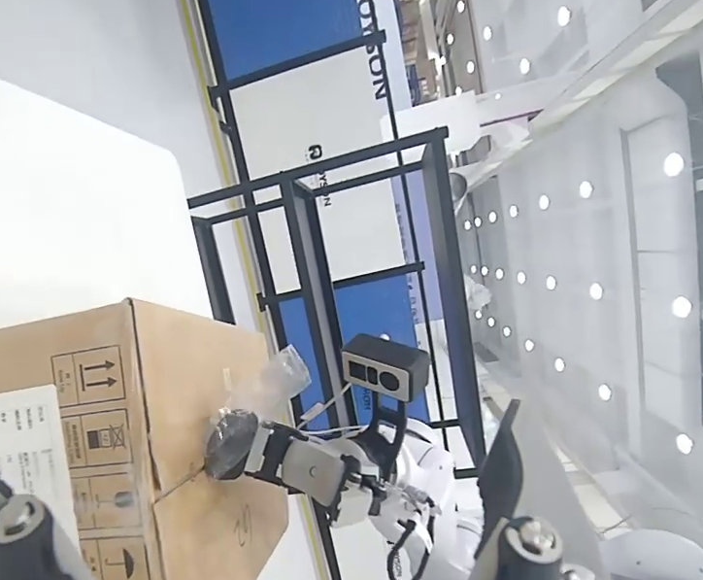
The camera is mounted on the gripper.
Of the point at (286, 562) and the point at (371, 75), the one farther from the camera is the point at (371, 75).
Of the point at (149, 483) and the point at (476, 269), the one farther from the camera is the point at (476, 269).
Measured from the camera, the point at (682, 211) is 4.9 m away.
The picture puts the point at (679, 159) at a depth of 4.9 m.
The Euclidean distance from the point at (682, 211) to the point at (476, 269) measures 2.3 m.
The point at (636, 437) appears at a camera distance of 5.0 m.
